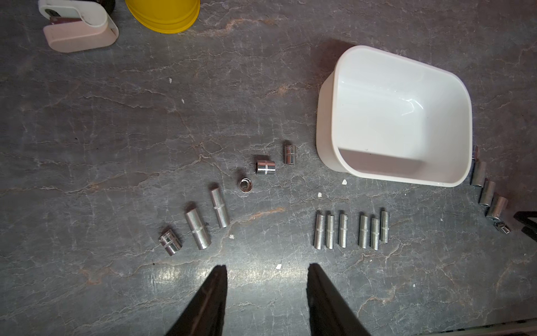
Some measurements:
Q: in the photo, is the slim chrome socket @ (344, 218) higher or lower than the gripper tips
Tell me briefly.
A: In the photo, the slim chrome socket @ (344, 218) appears higher than the gripper tips.
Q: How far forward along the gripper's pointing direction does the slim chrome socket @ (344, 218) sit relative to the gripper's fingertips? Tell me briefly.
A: Close to 170 millimeters.
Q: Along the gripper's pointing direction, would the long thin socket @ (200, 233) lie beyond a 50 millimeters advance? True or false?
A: True.
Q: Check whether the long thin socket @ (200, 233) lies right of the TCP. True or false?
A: False.
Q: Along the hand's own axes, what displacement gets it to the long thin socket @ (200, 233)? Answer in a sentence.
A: You'd move 83 millimeters to the left, 88 millimeters down and 112 millimeters forward.
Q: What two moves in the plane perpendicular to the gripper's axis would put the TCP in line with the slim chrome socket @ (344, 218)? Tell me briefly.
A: It's 123 millimeters to the right and 116 millimeters down.
